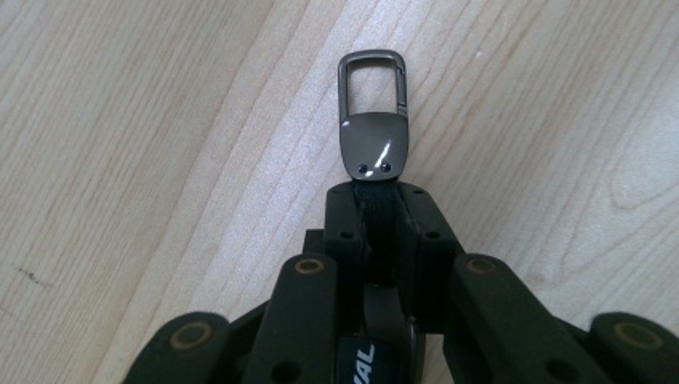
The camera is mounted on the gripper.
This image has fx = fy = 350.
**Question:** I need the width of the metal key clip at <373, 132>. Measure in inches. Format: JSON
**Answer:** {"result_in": 0.8}

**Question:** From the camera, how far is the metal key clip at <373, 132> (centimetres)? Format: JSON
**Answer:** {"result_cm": 8.7}

